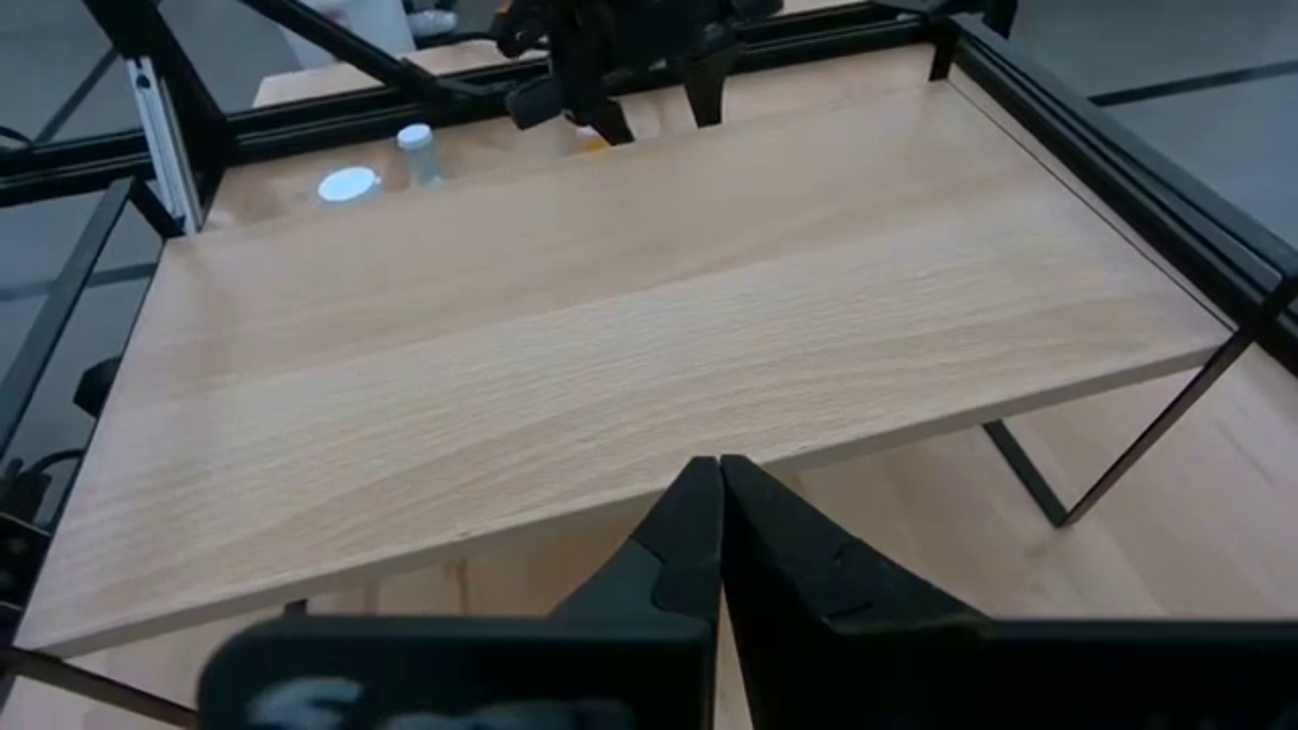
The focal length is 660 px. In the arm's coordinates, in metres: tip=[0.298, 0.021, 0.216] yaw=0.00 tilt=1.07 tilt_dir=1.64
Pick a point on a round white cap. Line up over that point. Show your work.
Round white cap: pixel (349, 183)
Going straight down, the gripper lands at: (725, 640)
Gap right in the picture ≈ -0.230 m
Gap up in the picture ≈ 0.320 m
Picture right, in the arm's axes = (cos(yaw), sin(yaw)) = (cos(0.00), sin(0.00)) = (1.000, 0.000)
Picture up, in the arm's axes = (-sin(yaw), cos(yaw)) = (0.000, 1.000)
Move = gap right × picture right + gap up × picture up = -0.230 × (1.000, 0.000) + 0.320 × (0.000, 1.000) = (-0.230, 0.320) m
New position = tip + move = (0.298, 0.021) + (-0.230, 0.320) = (0.068, 0.341) m
Distance to move = √((-0.230)² + 0.320²) = 0.394 m
Lined up already (within 0.02 m)? 0.394 ≥ 0.02, so no
